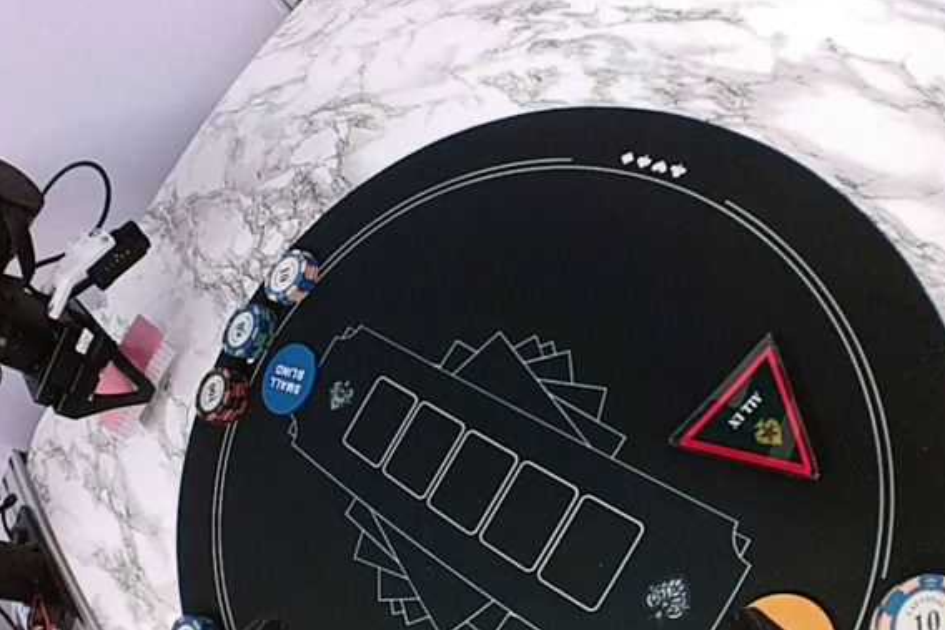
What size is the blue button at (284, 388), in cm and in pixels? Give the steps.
Real size ≈ 4.9 cm
Edges: (274, 413), (304, 344)
Size in pixels = √((304 - 274)² + (413 - 344)²) = 75 px
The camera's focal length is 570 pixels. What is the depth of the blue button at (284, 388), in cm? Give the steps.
Distance from the camera = focal length · real size / size in pixels = 570 · 4.9 / 75 = 37.2 cm
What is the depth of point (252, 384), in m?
0.38
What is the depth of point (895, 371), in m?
0.22
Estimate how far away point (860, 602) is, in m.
0.19
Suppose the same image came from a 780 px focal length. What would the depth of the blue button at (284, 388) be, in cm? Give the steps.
Distance from the camera = focal length · real size / size in pixels = 780 · 4.9 / 75 = 51.0 cm
